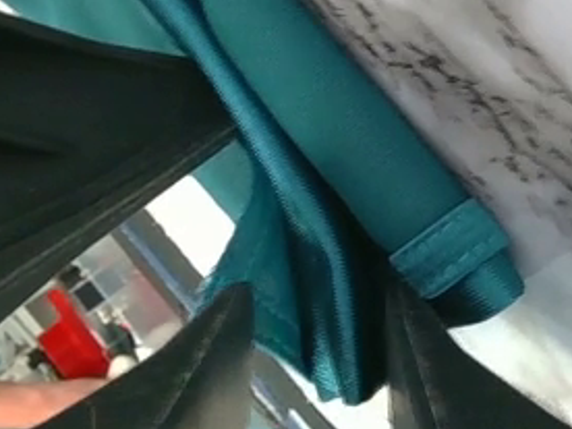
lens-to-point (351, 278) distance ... 0.146 m.
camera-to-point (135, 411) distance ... 0.090 m.
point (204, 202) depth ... 0.288 m.
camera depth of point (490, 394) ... 0.091 m.
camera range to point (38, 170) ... 0.141 m.
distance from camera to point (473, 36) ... 0.105 m.
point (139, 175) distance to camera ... 0.146 m.
